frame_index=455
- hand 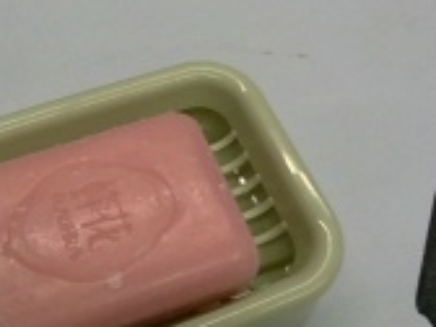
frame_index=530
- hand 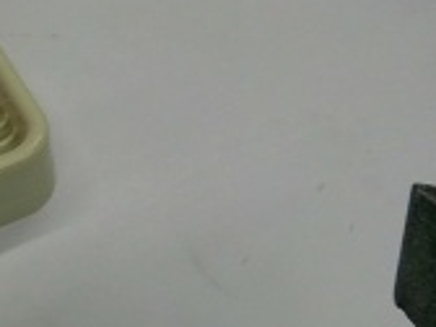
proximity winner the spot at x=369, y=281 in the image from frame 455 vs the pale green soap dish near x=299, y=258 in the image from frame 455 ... The pale green soap dish near x=299, y=258 in the image from frame 455.
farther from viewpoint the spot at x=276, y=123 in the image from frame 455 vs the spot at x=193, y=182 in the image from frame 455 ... The spot at x=276, y=123 in the image from frame 455.
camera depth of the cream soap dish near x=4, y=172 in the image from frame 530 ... 19.4cm.
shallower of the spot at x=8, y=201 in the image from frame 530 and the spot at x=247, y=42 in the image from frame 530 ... The spot at x=8, y=201 in the image from frame 530.
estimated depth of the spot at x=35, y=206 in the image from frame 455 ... 13.8cm.
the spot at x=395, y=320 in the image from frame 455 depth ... 18.6cm.
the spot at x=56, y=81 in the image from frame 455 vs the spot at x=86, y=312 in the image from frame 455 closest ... The spot at x=86, y=312 in the image from frame 455.
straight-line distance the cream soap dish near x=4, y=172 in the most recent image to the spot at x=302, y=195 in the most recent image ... 12.9cm.
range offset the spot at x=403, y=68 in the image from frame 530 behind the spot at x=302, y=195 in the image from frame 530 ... 7.2cm.
